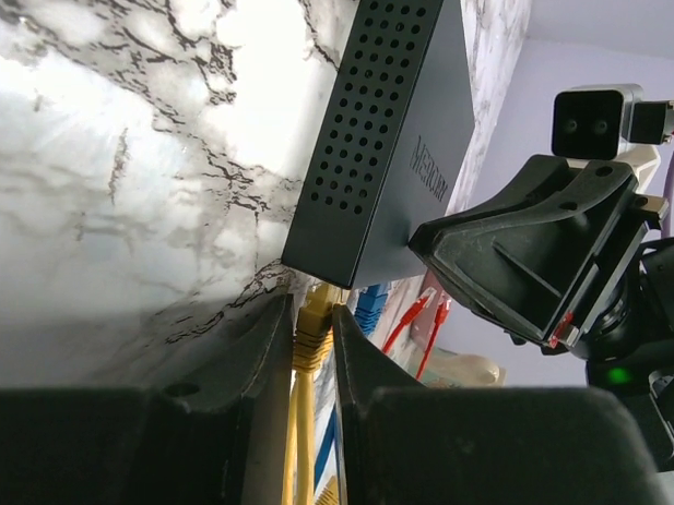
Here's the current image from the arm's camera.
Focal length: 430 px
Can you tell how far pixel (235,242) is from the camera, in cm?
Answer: 11.1 cm
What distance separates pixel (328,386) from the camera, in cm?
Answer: 24.5 cm
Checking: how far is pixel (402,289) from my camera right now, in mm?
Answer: 378 mm
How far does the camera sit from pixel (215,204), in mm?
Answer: 98 mm
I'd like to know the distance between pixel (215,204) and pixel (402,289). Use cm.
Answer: 29.5 cm
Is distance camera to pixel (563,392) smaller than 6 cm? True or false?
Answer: true
